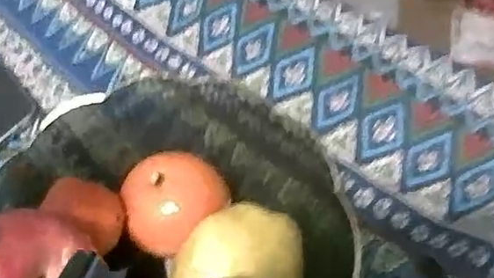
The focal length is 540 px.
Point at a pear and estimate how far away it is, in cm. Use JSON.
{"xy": [256, 243], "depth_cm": 25.6}
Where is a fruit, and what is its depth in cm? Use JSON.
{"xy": [173, 191], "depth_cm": 28.9}
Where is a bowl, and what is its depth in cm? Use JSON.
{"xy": [271, 159], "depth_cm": 34.2}
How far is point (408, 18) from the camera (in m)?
0.648
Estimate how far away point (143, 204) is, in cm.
28.9
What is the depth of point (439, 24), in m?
0.630
